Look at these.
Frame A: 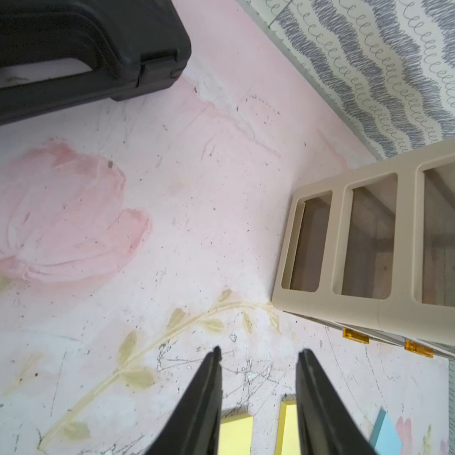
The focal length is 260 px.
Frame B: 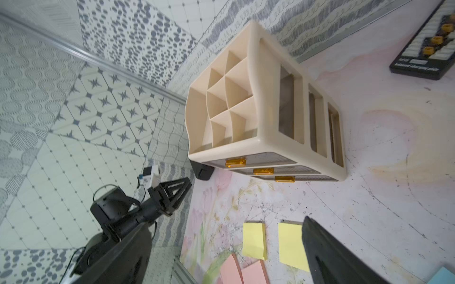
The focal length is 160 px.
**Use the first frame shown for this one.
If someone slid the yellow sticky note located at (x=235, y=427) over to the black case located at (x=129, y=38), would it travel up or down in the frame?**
up

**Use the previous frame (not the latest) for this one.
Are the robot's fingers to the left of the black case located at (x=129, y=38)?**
no

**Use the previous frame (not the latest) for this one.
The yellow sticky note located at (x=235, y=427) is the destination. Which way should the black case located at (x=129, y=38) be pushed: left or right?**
right

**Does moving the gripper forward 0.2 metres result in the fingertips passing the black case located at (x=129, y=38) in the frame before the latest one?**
yes

